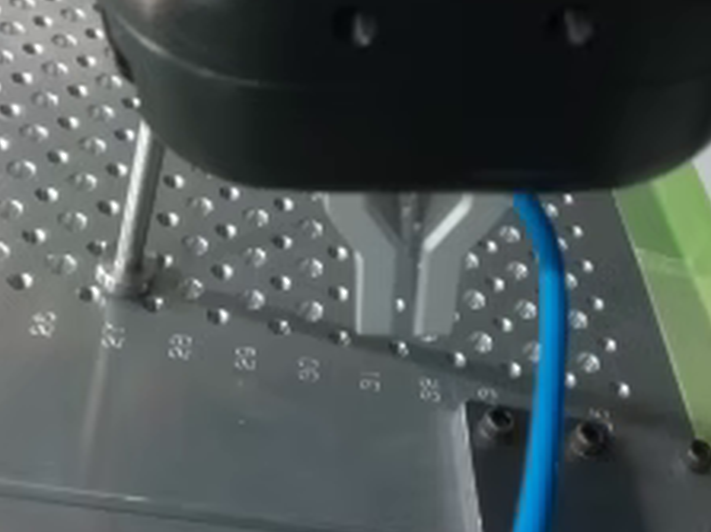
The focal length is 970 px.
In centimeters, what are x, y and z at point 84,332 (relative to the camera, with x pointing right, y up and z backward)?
(-8.0, -2.0, -28.3)

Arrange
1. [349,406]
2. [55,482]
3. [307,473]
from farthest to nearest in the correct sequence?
[349,406]
[307,473]
[55,482]

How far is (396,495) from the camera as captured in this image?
275 mm

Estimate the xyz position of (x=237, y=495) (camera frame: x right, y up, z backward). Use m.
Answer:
(-0.032, -0.062, -0.259)

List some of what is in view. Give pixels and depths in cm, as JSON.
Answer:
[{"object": "thin plain steel post", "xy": [138, 211], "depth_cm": 28.0}]

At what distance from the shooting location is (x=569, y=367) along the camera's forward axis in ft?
1.084

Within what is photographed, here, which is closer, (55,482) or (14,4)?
(55,482)

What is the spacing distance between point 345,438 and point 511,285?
4.02 inches

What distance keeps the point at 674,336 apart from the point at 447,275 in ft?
0.750

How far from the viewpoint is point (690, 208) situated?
429 millimetres

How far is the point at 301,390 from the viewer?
0.957ft

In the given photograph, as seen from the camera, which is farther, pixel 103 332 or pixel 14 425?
pixel 103 332

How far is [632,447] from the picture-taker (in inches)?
12.42

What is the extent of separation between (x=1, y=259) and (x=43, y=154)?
0.051 meters

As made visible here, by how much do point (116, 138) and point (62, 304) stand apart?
0.082m

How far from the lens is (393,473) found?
11.03 inches

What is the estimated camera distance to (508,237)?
37.6cm

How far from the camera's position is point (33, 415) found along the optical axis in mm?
258
